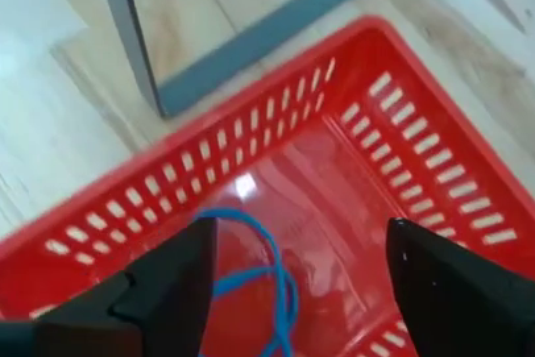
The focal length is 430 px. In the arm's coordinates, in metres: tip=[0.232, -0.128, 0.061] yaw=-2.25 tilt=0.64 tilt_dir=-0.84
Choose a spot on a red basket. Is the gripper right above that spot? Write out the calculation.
Red basket: pixel (341, 148)
Where the gripper would land: (265, 252)
Gap right in the image ~ 0.035 m
Gap up in the image ~ 0.046 m
Image right, in the arm's axes = (cos(yaw), sin(yaw)) = (cos(-2.25), sin(-2.25)) = (-0.628, -0.778)
Image up, in the arm's axes = (-sin(yaw), cos(yaw)) = (0.778, -0.628)
Move = gap right * image right + gap up * image up = 0.035 * (-0.628, -0.778) + 0.046 * (0.778, -0.628) = (0.014, -0.056) m
Goal = tip + move = (0.232, -0.128) + (0.014, -0.056) = (0.246, -0.184) m
Distance to move = sqrt(0.014**2 + (-0.056)**2) = 0.058 m
Lined up (within 0.02 m)? 0.058 >= 0.02, so no
